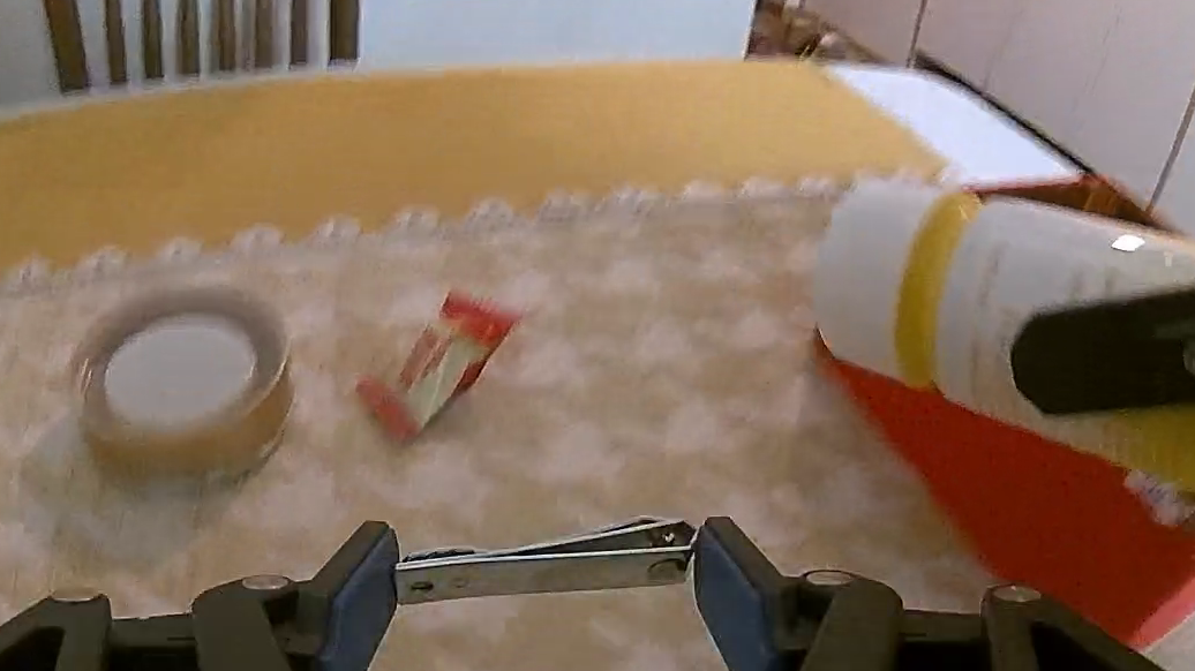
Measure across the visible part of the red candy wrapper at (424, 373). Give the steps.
Physical size ~ 5.5 cm
Edge pixels: (377, 419), (495, 306)
Size in pixels = sqrt((495 - 377)**2 + (419 - 306)**2) = 163 px
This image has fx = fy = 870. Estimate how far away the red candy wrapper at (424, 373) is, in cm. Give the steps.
Depth = focal length * physical size / size in pixels = 870 * 5.5 / 163 = 29.4 cm
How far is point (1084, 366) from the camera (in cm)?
12.2
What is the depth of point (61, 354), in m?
0.291
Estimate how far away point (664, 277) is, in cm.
36.0
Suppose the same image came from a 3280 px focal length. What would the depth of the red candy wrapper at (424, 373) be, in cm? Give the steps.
Depth = focal length * physical size / size in pixels = 3280 * 5.5 / 163 = 110.7 cm
